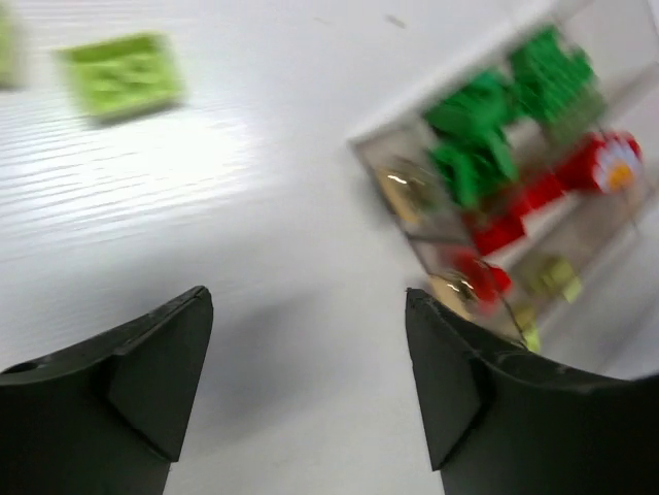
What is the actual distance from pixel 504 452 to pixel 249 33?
0.248 metres

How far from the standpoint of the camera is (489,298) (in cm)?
25.2

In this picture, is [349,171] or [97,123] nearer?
[97,123]

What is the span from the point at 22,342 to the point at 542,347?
15.03 inches

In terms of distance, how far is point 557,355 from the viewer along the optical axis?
0.364m

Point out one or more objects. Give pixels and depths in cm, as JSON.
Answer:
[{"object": "lime brick", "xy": [124, 74], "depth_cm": 19.8}]

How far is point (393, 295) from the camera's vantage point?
0.293m

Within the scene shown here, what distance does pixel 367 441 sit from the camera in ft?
0.965

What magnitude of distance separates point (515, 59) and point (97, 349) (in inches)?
13.26

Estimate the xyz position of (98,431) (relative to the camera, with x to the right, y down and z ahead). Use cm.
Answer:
(-4.2, 3.4, 7.5)

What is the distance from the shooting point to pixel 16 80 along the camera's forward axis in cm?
19.8

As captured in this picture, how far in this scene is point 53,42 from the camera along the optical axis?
0.202m

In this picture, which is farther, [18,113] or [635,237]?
[635,237]

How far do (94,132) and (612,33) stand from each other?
0.427 m

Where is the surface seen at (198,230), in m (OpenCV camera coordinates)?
(-0.073, -0.012, 0.237)

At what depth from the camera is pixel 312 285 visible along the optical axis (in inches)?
10.54

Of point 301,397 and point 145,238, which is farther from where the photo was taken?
point 301,397

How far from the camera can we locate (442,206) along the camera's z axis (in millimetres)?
228
